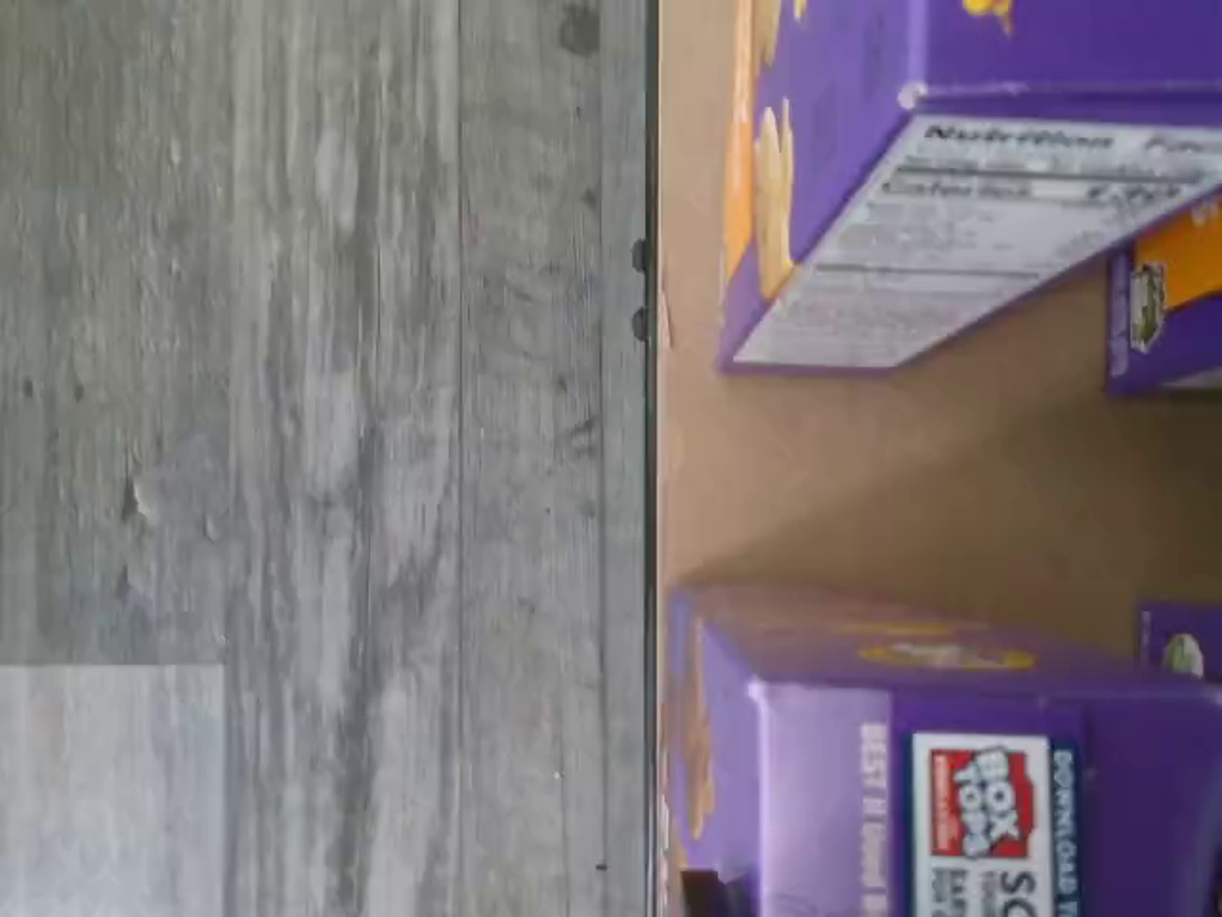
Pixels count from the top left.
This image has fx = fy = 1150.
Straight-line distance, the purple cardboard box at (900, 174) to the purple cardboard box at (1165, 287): 17.2 cm.
